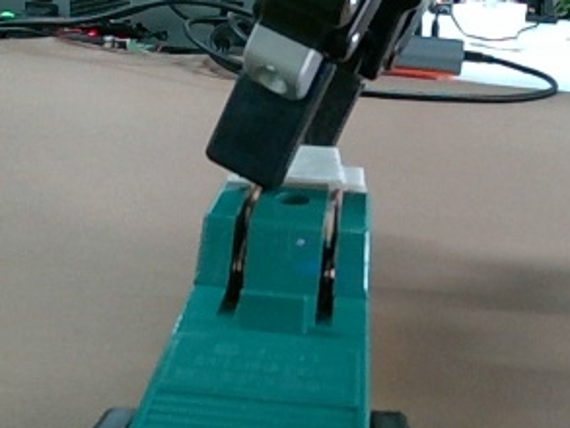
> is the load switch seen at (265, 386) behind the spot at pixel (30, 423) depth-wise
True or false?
false
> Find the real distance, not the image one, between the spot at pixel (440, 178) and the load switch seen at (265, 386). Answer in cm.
Roughly 24.8 cm.
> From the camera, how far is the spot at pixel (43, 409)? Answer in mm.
190 mm from the camera.
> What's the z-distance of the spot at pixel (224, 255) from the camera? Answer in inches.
7.3 in from the camera.
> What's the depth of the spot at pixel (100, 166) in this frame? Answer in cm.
Roughly 36.5 cm.
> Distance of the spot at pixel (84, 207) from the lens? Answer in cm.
The spot at pixel (84, 207) sits about 31.6 cm away.
